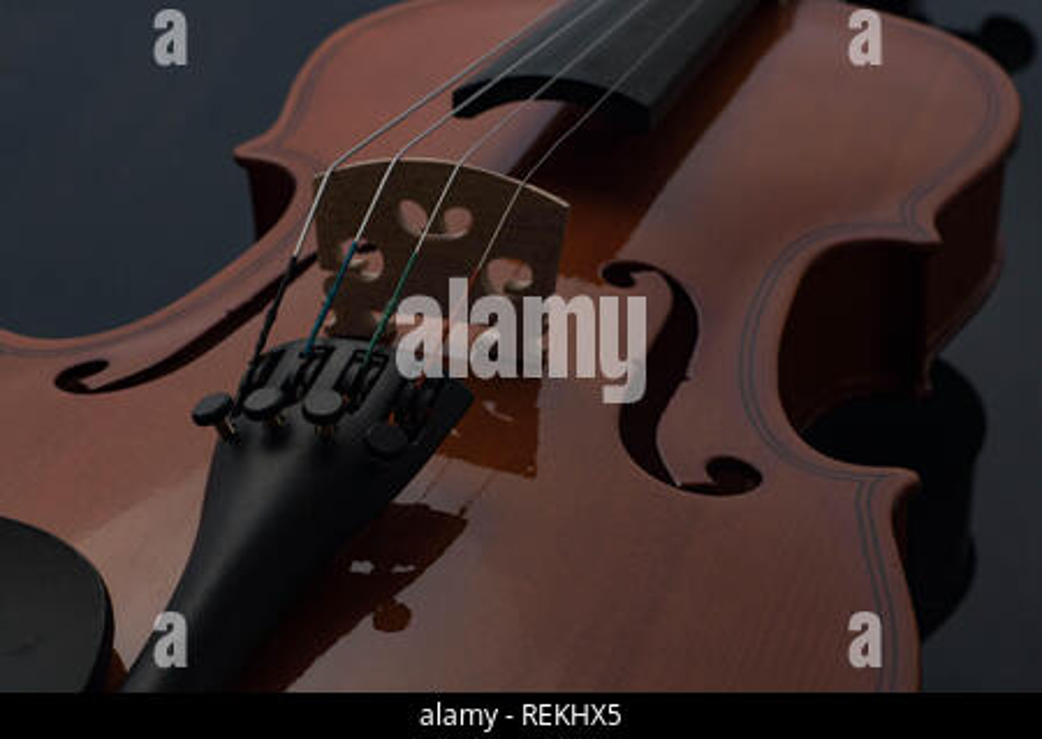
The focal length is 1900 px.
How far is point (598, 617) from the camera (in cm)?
26.7
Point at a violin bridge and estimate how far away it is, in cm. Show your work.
Location: (441, 246)
Endpoints: (318, 246), (563, 230)
Size in the image = sqrt((563 - 318)^2 + (246 - 230)^2) = 246 px
Physical size: about 4.0 cm
Distance from the camera = focal length * physical size / size in the image = 1900 * 4.0 / 246 = 30.9 cm
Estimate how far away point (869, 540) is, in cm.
28.5
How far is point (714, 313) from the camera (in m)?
0.332
